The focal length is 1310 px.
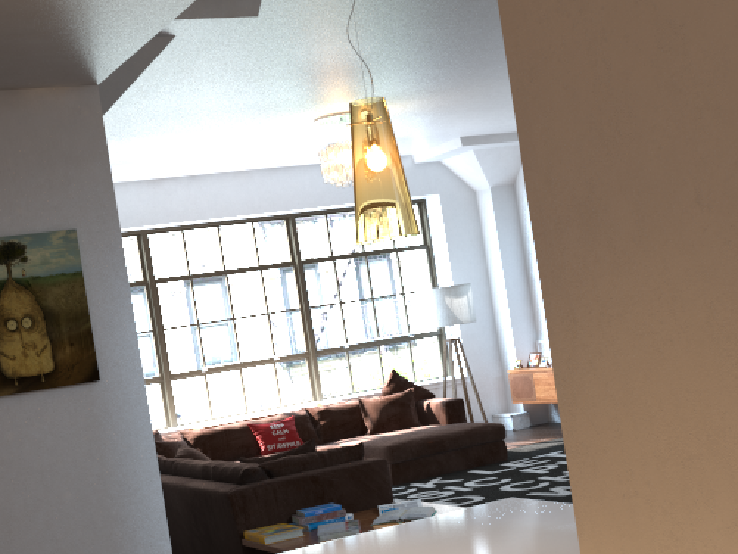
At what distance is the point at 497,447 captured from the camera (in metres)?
11.1

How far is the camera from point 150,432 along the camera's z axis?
5231mm

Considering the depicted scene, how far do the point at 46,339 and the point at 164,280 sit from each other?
7.70 metres

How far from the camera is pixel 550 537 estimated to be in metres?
3.01

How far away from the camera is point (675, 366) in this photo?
1.87 meters

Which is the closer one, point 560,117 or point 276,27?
point 560,117

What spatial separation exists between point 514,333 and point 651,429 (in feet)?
38.8

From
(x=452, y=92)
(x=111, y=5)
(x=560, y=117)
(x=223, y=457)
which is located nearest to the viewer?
(x=560, y=117)

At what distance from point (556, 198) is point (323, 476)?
5.80m

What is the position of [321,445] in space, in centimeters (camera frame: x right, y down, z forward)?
(-42, 151, 1164)

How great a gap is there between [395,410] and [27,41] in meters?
7.82

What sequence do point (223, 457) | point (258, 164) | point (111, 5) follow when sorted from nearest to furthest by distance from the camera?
point (111, 5) < point (223, 457) < point (258, 164)

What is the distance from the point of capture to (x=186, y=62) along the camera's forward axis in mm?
7034

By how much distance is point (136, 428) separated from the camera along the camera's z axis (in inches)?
205

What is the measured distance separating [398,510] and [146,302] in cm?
588

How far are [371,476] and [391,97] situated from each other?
10.5 ft

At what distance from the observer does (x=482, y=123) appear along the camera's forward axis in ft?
39.3

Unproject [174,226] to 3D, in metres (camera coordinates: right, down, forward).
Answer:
(-1.89, -0.49, 12.77)

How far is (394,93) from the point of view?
961 centimetres

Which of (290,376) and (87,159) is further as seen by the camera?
(290,376)

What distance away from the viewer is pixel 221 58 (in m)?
7.49

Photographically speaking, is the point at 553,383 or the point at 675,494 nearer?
the point at 675,494

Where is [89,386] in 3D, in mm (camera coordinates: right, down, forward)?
(-1099, 433, 5139)
